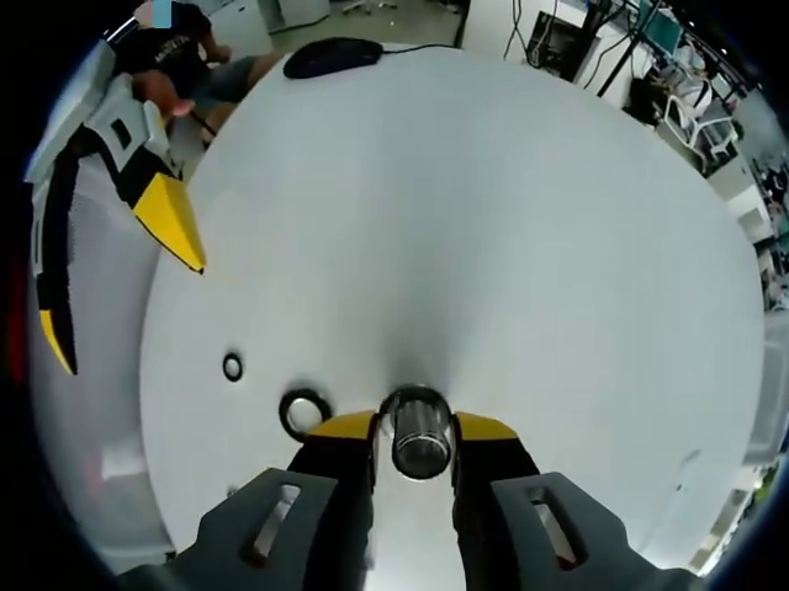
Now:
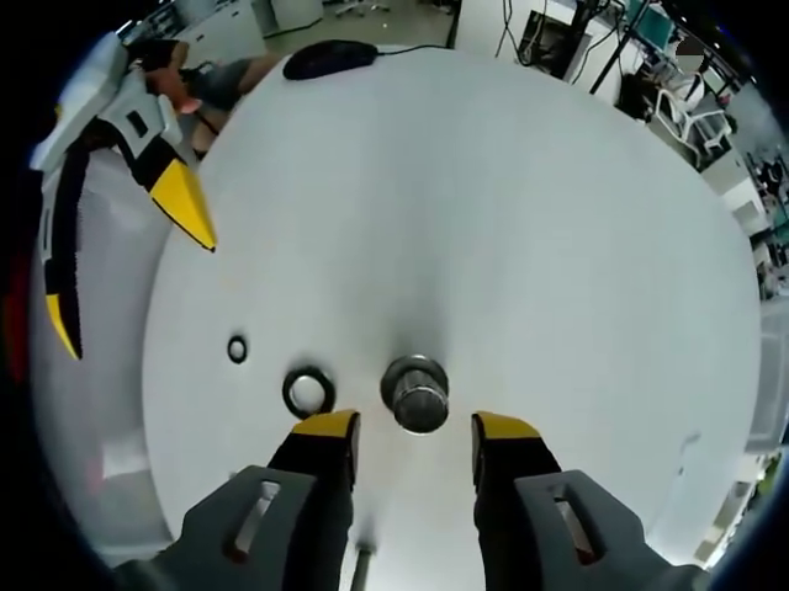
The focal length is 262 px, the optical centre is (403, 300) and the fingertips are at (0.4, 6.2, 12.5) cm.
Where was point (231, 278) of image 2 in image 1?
[224, 295]
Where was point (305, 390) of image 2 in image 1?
[302, 412]
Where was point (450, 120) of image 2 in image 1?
[456, 123]
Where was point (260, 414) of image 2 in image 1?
[257, 431]
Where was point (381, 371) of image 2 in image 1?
[380, 395]
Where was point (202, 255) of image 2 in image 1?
[192, 274]
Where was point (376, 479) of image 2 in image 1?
[383, 492]
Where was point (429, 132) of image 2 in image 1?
[434, 136]
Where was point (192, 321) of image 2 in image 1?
[188, 337]
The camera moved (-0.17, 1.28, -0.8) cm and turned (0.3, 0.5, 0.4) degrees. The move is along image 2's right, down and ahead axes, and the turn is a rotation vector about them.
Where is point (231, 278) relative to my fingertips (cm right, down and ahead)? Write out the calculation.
Same point in image 1: (224, 295)
Lens distortion: too large to triangulate
Depth by eye ≈ 15.9 cm
Right of the camera ≈ -12.4 cm
Down from the camera ≈ -1.5 cm
From the fingertips = (right, down, depth) - fingertips = (-12.4, -1.5, 15.9) - (0.4, 6.2, 12.5) = (-12.8, -7.7, 3.4) cm
Between the fingers? no
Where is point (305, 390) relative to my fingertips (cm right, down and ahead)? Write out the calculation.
Same point in image 1: (302, 412)
Lens distortion: too large to triangulate
Depth by eye ≈ 14.4 cm
Right of the camera ≈ -5.9 cm
Down from the camera ≈ 5.5 cm
From the fingertips = (right, down, depth) - fingertips = (-5.9, 5.5, 14.4) - (0.4, 6.2, 12.5) = (-6.3, -0.7, 1.9) cm
Between the fingers? no
